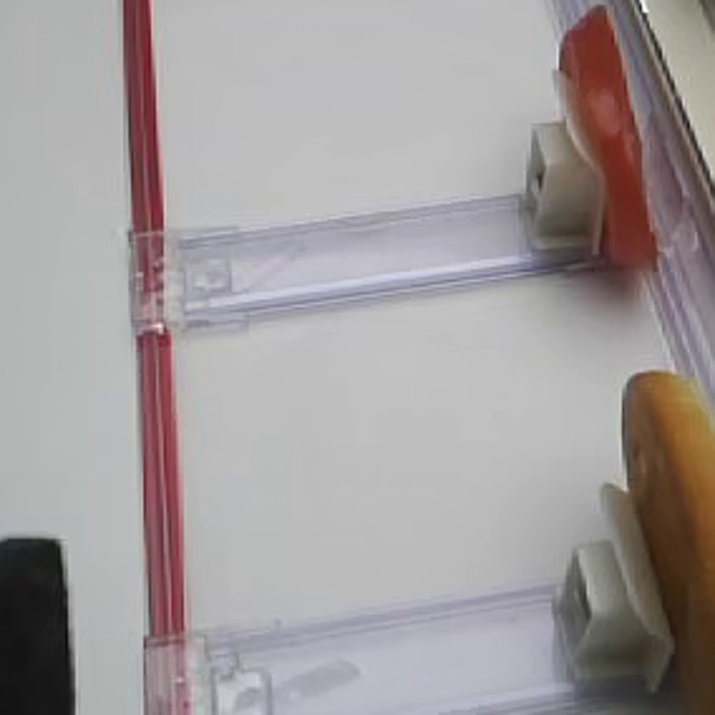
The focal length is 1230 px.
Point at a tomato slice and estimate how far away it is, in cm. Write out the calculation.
Pixel: (592, 64)
Edges: (580, 20), (638, 265)
Size in pixels = √((638 − 580)² + (265 − 20)²) = 252 px
Actual size ≈ 8.0 cm
Depth = focal length × actual size ÷ size in pixels = 1230 × 8.0 ÷ 252 = 39.0 cm
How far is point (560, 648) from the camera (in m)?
0.336
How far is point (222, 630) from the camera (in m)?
0.340
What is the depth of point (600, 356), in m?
0.387
